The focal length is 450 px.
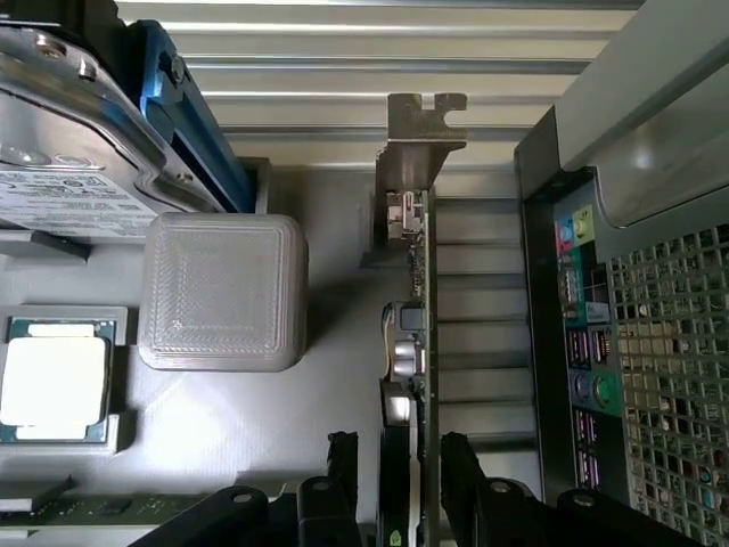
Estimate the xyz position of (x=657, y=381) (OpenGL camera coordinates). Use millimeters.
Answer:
(99, -34, -149)

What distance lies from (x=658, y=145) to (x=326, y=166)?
0.482 ft

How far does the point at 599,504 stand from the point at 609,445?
0.100 m

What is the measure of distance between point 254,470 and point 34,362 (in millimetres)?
108

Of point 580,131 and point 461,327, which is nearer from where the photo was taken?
point 580,131

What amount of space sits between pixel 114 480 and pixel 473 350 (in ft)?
0.590

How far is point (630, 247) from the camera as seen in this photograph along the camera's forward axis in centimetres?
16.1

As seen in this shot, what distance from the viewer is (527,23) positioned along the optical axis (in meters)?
0.252

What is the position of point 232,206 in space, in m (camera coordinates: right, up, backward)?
(-0.049, 0.027, -0.169)

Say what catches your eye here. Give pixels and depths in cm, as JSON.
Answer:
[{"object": "CPU", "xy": [55, 383], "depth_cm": 19.4}, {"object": "gpu", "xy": [412, 365], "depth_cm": 14.5}, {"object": "grey holder tray", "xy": [223, 293], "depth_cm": 7.7}, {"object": "white-labelled drive", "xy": [68, 148], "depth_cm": 10.8}]

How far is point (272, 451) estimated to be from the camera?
0.209 m

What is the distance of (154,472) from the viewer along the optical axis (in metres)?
0.205

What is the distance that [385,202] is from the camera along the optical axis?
0.517 feet

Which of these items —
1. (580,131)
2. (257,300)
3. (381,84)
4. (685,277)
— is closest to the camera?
(257,300)

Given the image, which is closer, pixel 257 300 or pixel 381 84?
pixel 257 300

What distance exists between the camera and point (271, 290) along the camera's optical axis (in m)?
0.077

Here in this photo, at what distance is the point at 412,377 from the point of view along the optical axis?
145 mm

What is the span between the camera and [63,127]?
97 millimetres
